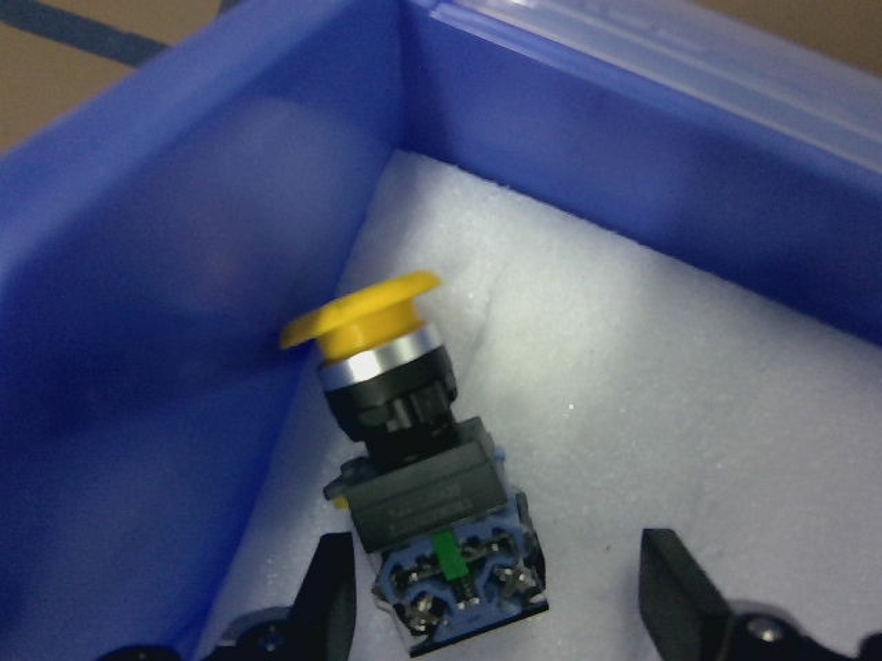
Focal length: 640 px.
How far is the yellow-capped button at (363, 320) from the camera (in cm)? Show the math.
Real size ~ 1.3 cm
Opposite edges: (352, 293), (373, 345)
Size in pixels = sqrt((373 - 352)**2 + (345 - 293)**2) = 56 px
Distance from the camera = focal length * real size / size in pixels = 640 * 1.3 / 56 = 14.9 cm
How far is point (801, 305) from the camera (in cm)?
18.5
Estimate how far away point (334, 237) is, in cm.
17.2
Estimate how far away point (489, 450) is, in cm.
15.5
